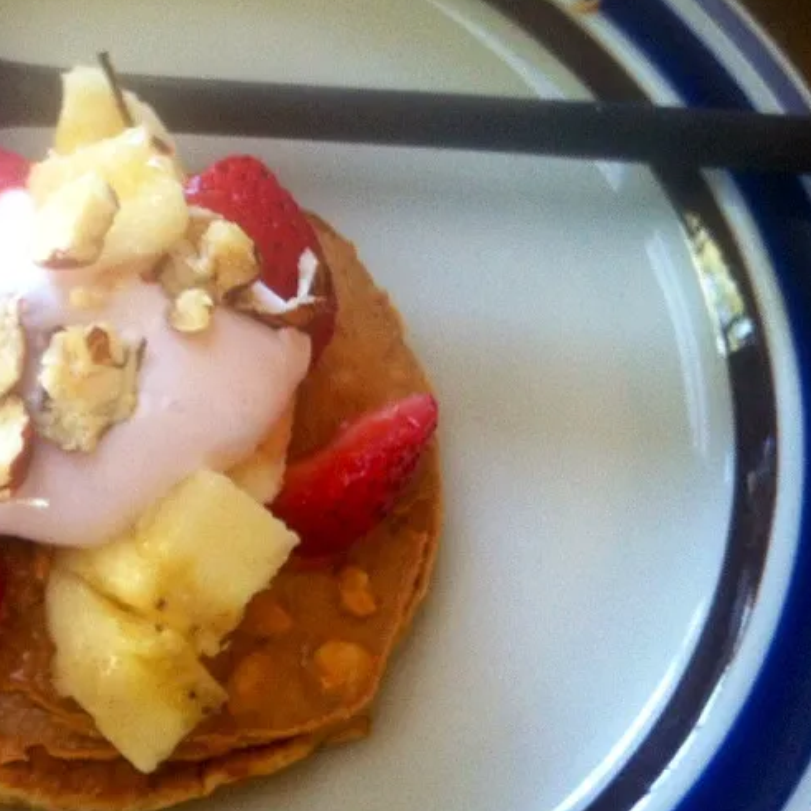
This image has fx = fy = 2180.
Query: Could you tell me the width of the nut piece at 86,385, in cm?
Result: about 1.4 cm
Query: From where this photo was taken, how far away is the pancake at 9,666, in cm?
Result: about 31.1 cm
